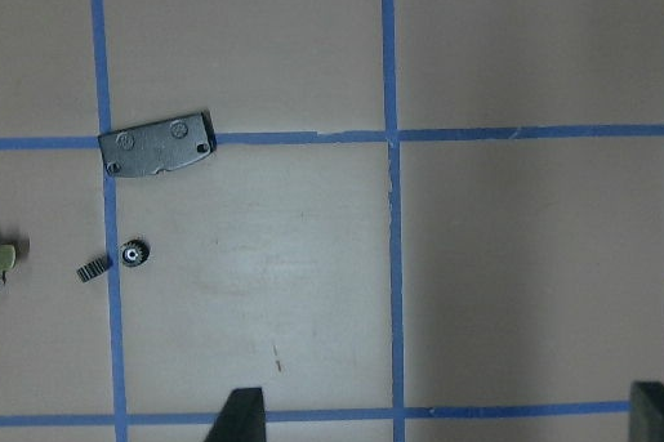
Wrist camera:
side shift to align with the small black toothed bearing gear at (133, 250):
234 mm to the left.
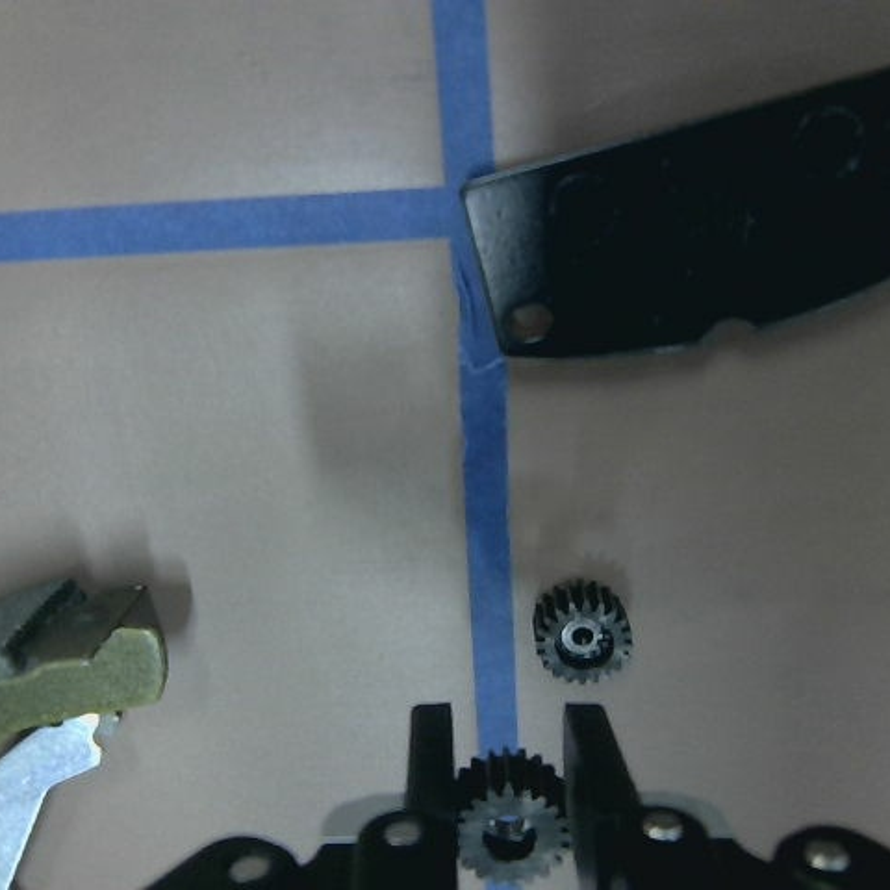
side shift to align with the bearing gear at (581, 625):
19 mm to the right.
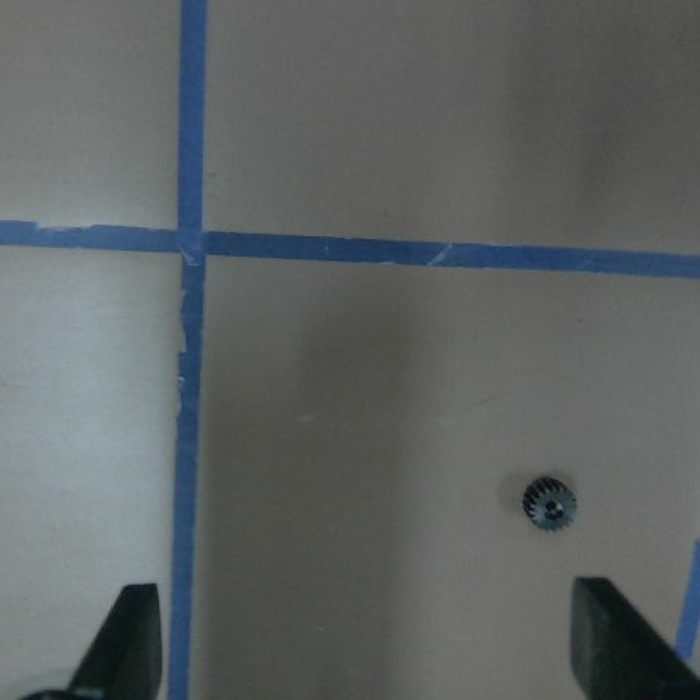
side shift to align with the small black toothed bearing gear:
94 mm to the right.
